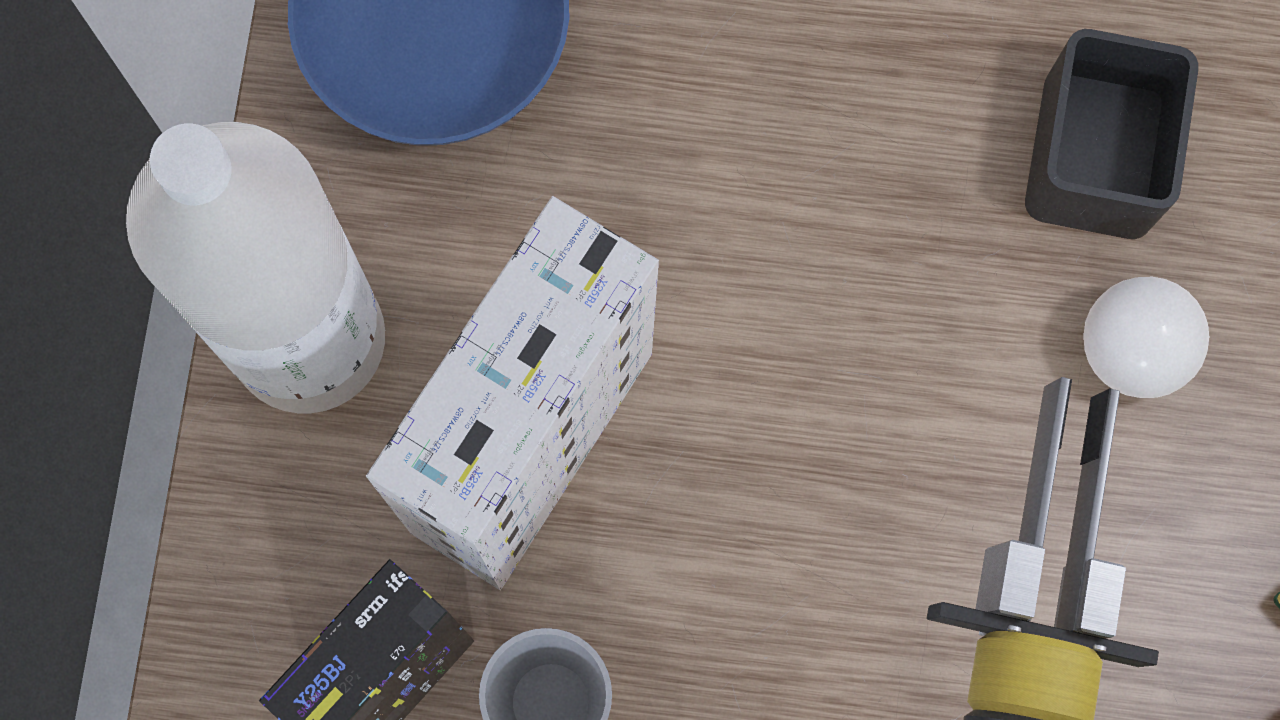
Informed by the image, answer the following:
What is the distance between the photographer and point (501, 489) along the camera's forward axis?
870mm

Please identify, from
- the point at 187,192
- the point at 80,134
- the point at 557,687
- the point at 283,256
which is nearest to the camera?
the point at 187,192

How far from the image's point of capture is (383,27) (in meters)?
1.125

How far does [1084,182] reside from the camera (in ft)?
3.642

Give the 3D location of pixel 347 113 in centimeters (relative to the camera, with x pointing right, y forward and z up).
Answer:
(-16.4, 108.2, 13.8)

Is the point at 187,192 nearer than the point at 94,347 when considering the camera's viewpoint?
Yes

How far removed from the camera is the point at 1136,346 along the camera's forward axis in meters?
1.028

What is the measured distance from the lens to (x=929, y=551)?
1.065 meters

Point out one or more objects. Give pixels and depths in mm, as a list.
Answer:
- box (372, 656): 881 mm
- ball (1146, 337): 1026 mm

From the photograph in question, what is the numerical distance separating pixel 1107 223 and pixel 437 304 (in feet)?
1.249

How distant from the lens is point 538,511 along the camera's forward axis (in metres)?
1.013

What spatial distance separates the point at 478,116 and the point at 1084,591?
1.639ft

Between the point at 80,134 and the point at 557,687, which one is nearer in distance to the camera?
the point at 557,687

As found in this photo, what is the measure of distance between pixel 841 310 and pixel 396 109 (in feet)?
0.917

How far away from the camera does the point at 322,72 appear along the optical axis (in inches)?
43.18

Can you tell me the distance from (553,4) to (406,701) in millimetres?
401

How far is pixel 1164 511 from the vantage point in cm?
107.1

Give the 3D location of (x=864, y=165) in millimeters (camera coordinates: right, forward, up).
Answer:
(130, 1114, 112)
